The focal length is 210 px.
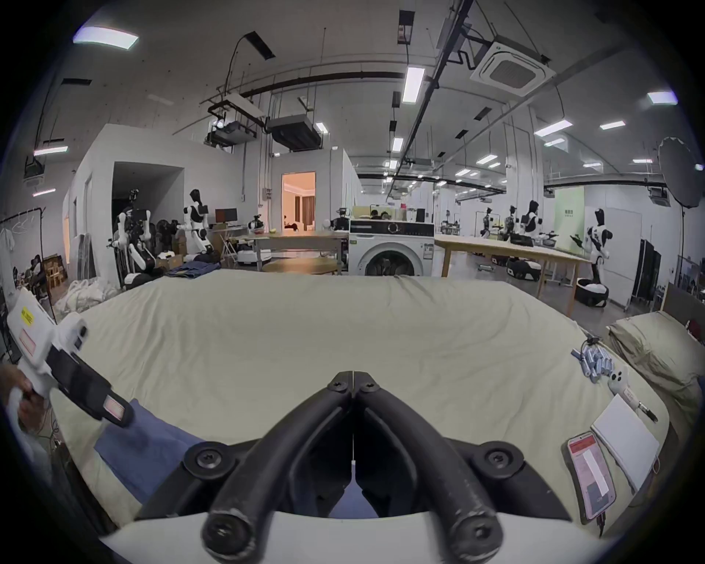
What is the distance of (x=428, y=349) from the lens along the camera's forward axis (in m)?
0.42

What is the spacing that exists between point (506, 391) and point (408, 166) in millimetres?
8856

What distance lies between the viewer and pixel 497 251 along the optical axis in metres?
1.26

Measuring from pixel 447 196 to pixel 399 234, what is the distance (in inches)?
286.51

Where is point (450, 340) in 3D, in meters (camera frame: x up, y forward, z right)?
(-0.139, 0.452, 0.235)

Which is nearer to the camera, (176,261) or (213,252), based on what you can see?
(176,261)

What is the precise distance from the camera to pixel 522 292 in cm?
79.6

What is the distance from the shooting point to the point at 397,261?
1.43m

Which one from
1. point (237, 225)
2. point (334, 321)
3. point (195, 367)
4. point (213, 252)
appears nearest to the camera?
point (195, 367)

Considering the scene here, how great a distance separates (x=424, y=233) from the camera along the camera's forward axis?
1.33 metres

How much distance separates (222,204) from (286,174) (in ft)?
7.33

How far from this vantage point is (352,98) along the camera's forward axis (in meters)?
5.27

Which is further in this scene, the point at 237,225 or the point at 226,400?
the point at 237,225

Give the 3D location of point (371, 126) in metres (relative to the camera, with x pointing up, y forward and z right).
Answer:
(6.451, 7.061, 0.805)

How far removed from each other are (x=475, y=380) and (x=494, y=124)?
7396mm

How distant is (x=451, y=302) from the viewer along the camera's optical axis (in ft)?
2.23

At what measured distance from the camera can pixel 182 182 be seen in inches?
136.21

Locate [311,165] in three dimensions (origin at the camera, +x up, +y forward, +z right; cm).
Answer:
(360.4, 575.6, -125.0)

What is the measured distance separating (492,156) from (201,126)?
30.707 ft

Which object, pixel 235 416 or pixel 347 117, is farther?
pixel 347 117

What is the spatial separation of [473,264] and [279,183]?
239.84 inches

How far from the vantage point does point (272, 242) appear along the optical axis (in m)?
1.60

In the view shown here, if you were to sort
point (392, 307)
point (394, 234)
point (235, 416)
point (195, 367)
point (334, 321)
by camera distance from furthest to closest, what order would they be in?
point (394, 234), point (392, 307), point (334, 321), point (195, 367), point (235, 416)
